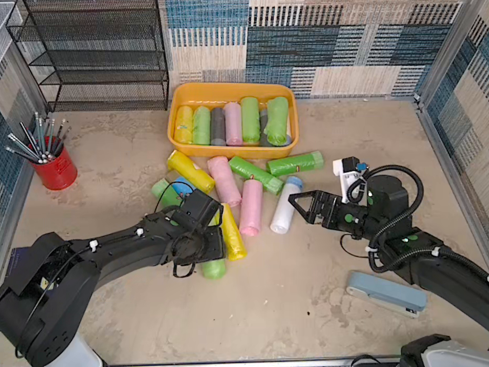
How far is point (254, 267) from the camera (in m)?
0.91
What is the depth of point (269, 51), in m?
1.14
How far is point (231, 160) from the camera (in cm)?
104.5
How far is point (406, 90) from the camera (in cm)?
125.6
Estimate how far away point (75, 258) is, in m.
0.49
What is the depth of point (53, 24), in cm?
103.9
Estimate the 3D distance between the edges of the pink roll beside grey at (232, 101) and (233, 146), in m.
0.15
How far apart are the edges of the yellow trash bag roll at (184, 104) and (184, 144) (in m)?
0.13
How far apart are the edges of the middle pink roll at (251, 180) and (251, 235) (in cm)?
13.8
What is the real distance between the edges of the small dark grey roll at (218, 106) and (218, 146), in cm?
13.0
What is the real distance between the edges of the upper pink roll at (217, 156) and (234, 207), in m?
0.14
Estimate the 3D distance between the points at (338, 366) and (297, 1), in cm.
83.8
